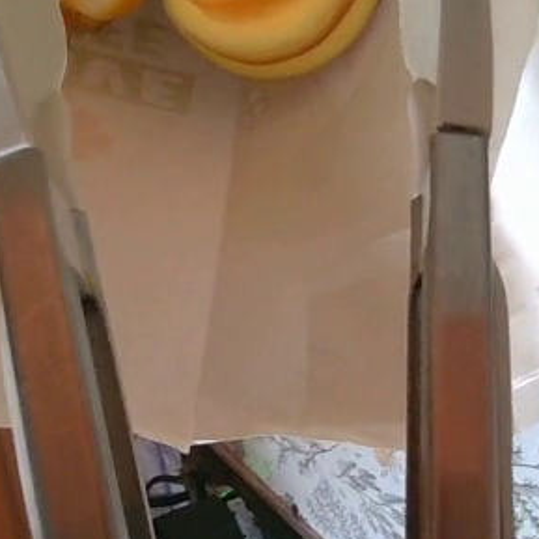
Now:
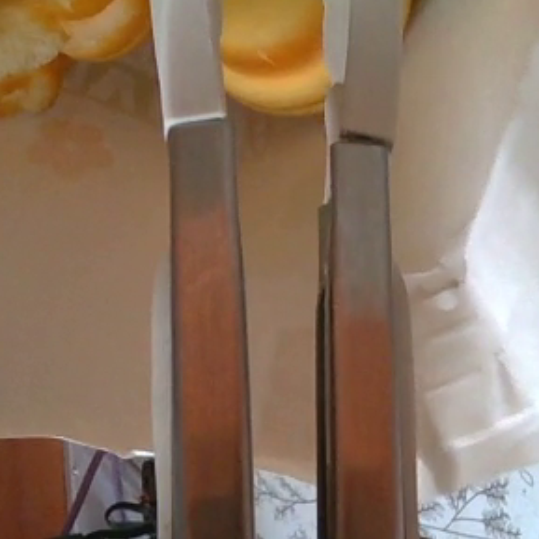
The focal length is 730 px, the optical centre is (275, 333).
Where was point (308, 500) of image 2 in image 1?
[326, 451]
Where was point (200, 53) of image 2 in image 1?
moved
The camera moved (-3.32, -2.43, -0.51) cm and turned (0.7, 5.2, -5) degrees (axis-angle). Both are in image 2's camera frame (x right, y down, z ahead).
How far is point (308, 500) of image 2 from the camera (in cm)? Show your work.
Match in image 1: (326, 451)
Lens distortion: small
Without the rotation = (326, 451) rotated by (-0.7, -5.2, 5) degrees = (249, 461)
Parallax in x = 249 − 308 = -59 px
Pixels from centre = 249 − 275 = -26 px
Depth = (focal length × move right − pixels from centre × move ahead) / parallax = (730 × (-3.32) − (-26) × (-0.51)) / (-59) = (-2423.6 − 13.26) / (-59) = -2436.86 / (-59) = 41.3 cm
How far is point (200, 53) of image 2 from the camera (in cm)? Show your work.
Match in image 1: it moved, so can't triangulate
Estimated depth ≈ 8.2 cm
